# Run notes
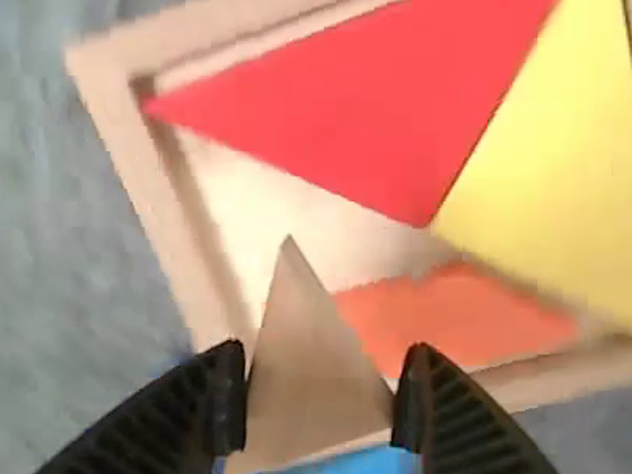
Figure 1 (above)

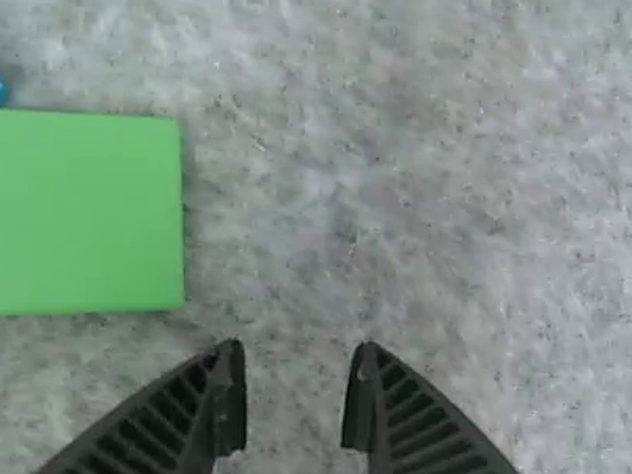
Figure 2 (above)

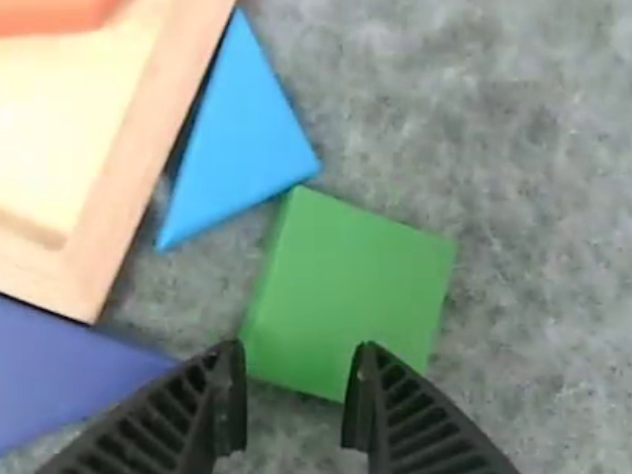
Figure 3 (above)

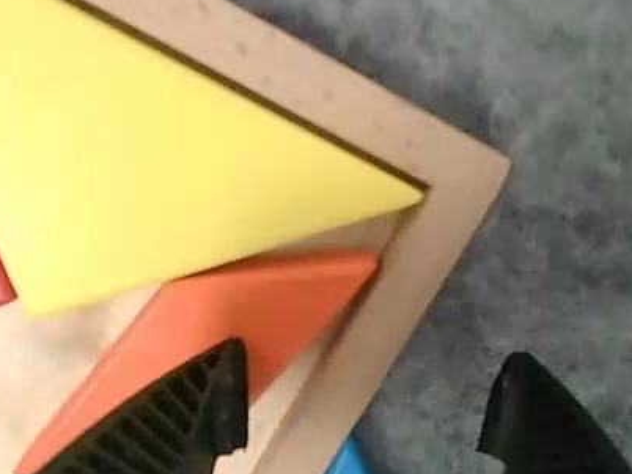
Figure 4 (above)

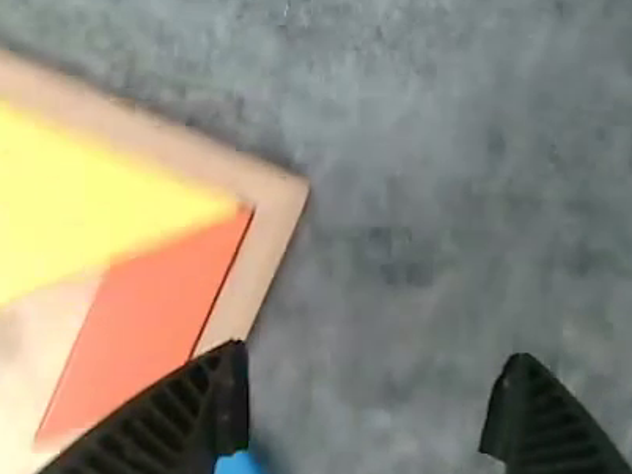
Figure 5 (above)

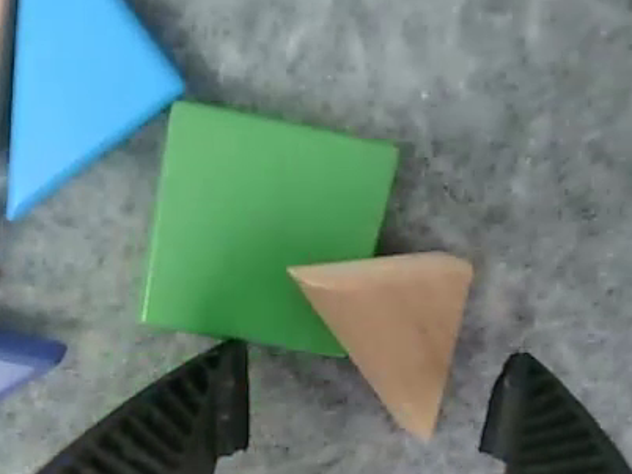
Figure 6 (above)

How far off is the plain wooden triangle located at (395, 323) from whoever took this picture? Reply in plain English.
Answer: About 4.6 inches from the camera.
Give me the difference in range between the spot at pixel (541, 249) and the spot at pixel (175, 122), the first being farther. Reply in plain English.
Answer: The gap is 0.8 inches.
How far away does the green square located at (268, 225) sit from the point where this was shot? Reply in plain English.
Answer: Depth: 4.6 inches.
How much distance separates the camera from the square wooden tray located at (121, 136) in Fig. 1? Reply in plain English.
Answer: The square wooden tray located at (121, 136) in Fig. 1 sits about 6.3 inches away.
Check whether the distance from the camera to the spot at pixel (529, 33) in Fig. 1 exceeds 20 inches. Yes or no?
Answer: No.
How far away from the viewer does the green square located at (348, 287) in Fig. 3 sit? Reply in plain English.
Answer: Roughly 5.2 inches from the viewpoint.
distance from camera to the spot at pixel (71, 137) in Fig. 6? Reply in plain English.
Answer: Estimated at 4.3 inches.
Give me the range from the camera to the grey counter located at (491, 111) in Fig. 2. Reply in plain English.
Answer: 6.6 inches, roughly.
